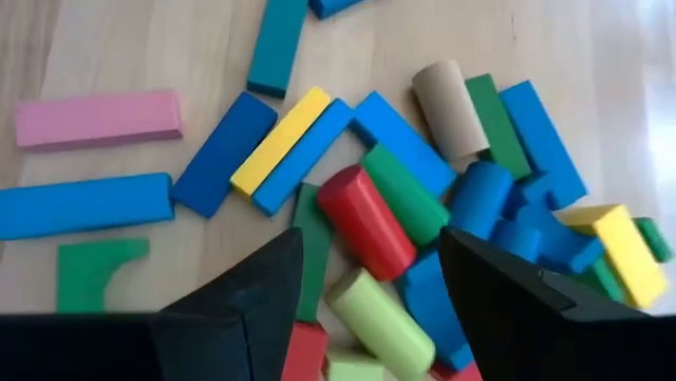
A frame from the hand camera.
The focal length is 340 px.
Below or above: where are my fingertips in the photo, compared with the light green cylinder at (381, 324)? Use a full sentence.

The fingertips appear above the light green cylinder at (381, 324) in the photo.

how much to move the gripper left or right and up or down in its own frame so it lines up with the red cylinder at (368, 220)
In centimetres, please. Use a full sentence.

In the tool frame, pointing the fingers straight at the red cylinder at (368, 220) calls for a shift of 0.5 cm to the right and 2.1 cm down.

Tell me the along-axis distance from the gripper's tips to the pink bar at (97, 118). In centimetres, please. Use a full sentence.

Projected onto the approach axis, the distance from the fingertips to the pink bar at (97, 118) comes to 8.5 cm.

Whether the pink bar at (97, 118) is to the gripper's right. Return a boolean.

False

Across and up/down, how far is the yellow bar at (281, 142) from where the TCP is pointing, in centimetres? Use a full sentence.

Aligning the claw with the yellow bar at (281, 142) in the gripper's frame takes 4.1 cm to the left and 1.4 cm up.

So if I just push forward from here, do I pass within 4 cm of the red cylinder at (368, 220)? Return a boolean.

True

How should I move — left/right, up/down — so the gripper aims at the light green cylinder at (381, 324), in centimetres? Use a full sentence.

Pointing the fingers straight at the light green cylinder at (381, 324) calls for a shift of 1.3 cm to the right and 7.2 cm down.

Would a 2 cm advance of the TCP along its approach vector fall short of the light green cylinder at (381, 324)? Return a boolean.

True

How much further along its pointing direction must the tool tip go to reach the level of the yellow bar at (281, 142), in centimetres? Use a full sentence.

The remaining forward travel before the fingers are even with the yellow bar at (281, 142) is 9.0 cm.

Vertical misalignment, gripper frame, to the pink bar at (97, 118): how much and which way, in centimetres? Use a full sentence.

In the wrist camera image, the vertical offset of the pink bar at (97, 118) from the gripper's pointing line is 2.9 cm up.

